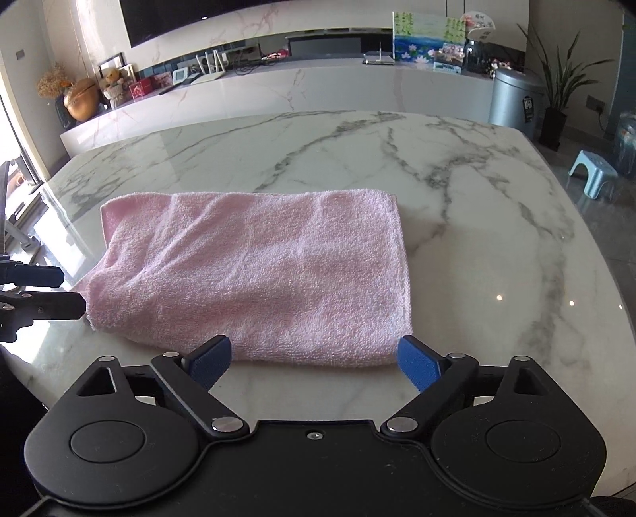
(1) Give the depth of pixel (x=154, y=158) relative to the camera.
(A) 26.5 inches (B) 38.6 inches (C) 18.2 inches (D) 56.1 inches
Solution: C
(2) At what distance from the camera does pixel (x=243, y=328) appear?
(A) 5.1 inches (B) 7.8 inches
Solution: B
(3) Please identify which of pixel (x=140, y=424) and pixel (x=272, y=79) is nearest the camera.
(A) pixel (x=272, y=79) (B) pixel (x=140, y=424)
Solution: B
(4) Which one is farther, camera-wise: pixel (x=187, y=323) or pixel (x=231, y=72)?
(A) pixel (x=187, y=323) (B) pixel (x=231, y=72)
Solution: B
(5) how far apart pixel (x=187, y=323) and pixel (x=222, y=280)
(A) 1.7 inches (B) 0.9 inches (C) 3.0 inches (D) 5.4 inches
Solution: A
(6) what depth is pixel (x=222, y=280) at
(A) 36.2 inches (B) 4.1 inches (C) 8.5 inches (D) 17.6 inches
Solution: C
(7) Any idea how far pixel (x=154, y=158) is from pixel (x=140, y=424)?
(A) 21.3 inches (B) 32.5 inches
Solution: A
